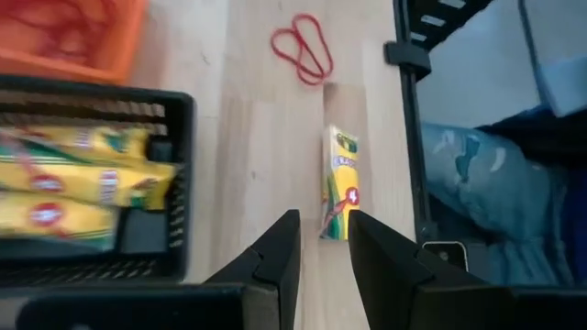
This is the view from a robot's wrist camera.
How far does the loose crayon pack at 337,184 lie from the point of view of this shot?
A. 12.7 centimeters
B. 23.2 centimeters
B
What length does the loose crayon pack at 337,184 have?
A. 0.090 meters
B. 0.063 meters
A
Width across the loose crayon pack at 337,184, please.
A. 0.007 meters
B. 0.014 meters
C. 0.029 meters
C
